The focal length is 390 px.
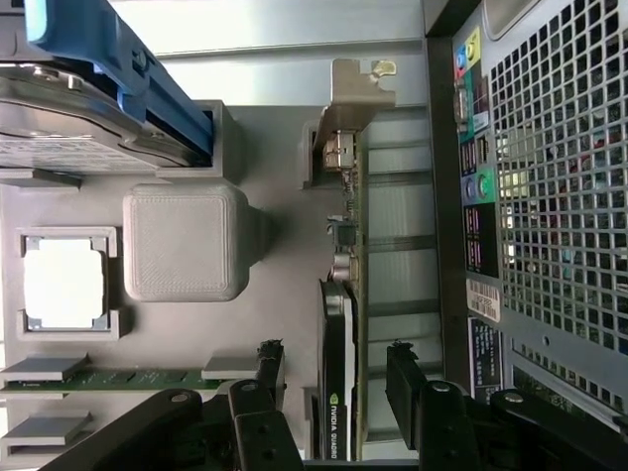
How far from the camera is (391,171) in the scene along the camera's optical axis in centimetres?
23.9

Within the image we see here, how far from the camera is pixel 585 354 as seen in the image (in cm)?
12.9

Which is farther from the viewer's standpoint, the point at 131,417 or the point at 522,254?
the point at 522,254

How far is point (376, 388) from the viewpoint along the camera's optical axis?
0.243 meters

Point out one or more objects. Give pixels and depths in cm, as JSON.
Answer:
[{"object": "grey holder tray", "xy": [276, 286], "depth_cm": 23.4}, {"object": "gpu", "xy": [337, 324], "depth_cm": 15.9}]

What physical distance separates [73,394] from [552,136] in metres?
0.283

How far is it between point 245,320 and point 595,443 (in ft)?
0.604

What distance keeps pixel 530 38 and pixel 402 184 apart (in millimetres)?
104

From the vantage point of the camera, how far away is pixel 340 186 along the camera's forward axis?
227mm

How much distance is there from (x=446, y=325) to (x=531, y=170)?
0.348 feet

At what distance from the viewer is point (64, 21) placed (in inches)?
2.96

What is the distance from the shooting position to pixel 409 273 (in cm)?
24.1

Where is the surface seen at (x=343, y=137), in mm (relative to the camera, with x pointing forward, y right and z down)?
(154, 12, -39)

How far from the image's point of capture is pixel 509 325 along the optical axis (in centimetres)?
18.0

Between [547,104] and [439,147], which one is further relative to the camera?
[439,147]

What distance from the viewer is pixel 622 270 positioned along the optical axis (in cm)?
11.2

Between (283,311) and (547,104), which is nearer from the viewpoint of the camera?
(547,104)

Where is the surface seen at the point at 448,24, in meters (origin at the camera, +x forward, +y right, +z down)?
(0.207, 0.072, -0.112)
